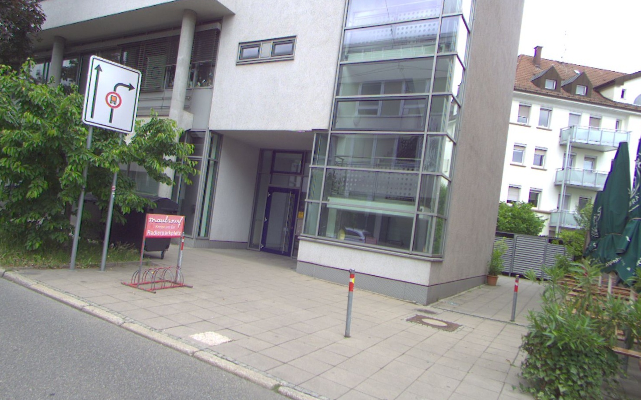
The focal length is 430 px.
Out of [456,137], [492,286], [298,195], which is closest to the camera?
[456,137]

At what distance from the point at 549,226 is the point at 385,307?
102 ft

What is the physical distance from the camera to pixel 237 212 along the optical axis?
1477cm

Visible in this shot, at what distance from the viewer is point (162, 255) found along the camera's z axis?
34.3 feet

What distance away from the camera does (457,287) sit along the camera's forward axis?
1218 centimetres

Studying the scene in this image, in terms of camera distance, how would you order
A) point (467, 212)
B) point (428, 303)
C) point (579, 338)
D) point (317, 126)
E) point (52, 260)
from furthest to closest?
point (467, 212) → point (317, 126) → point (428, 303) → point (52, 260) → point (579, 338)

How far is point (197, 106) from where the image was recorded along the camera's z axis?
13642mm

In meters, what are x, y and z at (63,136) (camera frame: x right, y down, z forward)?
(-4.39, -1.05, 7.16)

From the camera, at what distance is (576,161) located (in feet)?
117

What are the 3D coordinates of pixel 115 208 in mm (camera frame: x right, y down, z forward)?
(-4383, 175, 9009)

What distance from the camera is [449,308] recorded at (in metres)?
9.81

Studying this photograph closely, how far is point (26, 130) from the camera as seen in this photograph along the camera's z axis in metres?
7.59

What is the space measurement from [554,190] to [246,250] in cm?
2906

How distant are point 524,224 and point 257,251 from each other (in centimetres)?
2018

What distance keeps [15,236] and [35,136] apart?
2551mm

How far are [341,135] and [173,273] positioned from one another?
5612 millimetres

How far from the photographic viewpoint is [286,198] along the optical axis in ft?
57.1

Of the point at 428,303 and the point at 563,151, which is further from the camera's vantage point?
the point at 563,151

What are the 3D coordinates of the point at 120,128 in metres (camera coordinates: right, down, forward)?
(-3.69, -1.26, 7.80)

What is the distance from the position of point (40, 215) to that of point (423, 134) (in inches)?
314

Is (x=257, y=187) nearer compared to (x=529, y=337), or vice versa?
(x=529, y=337)

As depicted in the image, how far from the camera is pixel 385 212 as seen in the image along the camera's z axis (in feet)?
35.1

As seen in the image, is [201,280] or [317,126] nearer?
[201,280]
